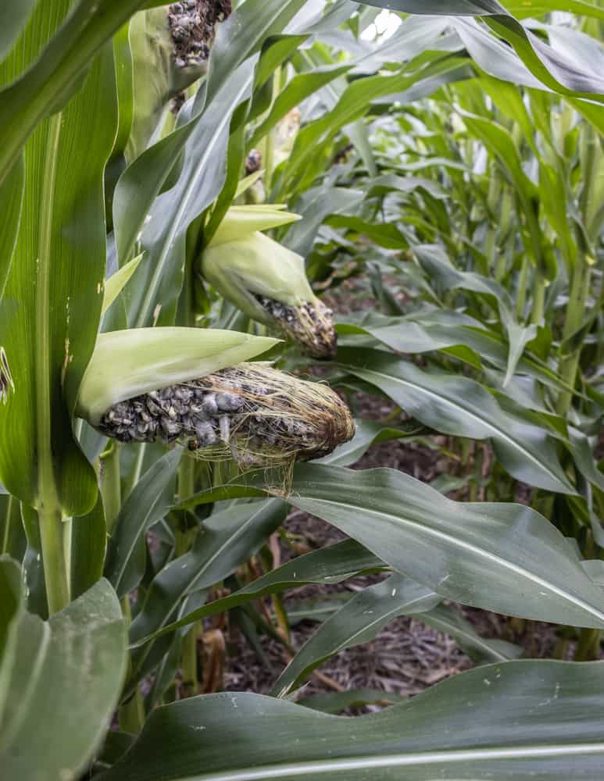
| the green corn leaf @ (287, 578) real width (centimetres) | 8 |
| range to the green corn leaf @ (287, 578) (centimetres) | 71 |
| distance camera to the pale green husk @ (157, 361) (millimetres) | 573 |
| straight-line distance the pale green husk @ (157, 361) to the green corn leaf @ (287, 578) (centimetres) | 22 |
